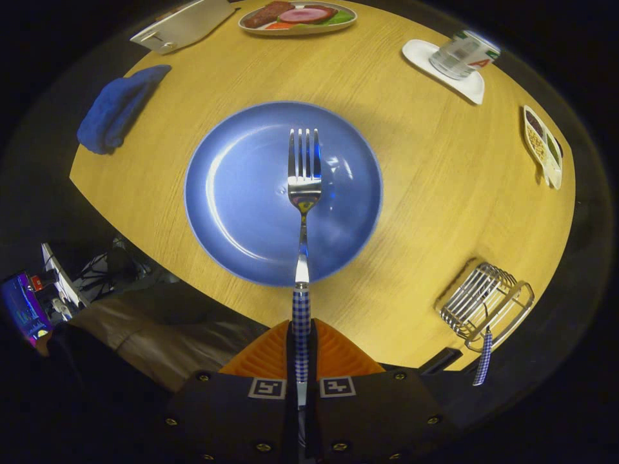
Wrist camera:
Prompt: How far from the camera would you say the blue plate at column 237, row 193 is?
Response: 215 mm.

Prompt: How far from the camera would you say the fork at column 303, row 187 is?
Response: 162 mm.

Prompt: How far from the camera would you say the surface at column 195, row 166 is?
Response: 186 mm.

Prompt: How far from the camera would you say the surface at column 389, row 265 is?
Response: 233 mm.

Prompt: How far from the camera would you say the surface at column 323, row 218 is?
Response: 220 mm.

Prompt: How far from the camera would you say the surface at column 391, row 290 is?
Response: 238 mm.

